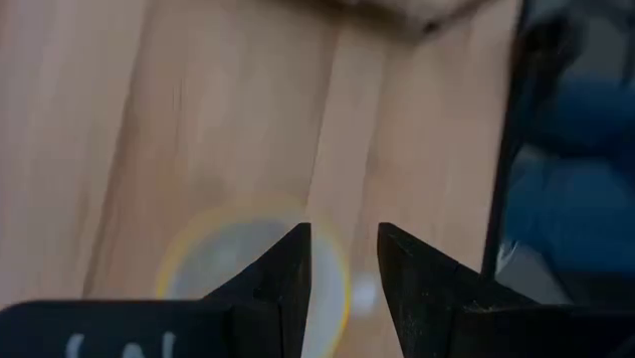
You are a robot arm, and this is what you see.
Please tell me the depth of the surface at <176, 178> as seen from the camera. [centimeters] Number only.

22.7

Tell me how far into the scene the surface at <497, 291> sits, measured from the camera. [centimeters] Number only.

6.2

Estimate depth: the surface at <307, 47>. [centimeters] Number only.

26.2

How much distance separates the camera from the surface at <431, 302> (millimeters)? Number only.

67

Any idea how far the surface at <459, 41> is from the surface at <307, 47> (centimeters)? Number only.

16.2

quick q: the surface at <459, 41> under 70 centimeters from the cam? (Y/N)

Y

